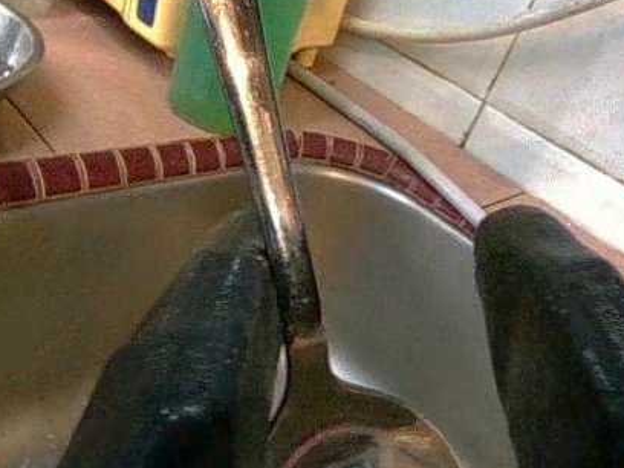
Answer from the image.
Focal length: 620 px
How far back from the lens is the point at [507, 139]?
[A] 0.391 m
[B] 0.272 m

A

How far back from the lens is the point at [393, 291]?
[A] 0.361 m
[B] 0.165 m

A

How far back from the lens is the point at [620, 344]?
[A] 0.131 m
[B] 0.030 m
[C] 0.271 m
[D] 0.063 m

D

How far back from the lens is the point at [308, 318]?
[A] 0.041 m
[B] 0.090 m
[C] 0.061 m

B

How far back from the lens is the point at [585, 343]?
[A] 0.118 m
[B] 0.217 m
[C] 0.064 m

C

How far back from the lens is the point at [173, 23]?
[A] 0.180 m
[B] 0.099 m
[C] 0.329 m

C

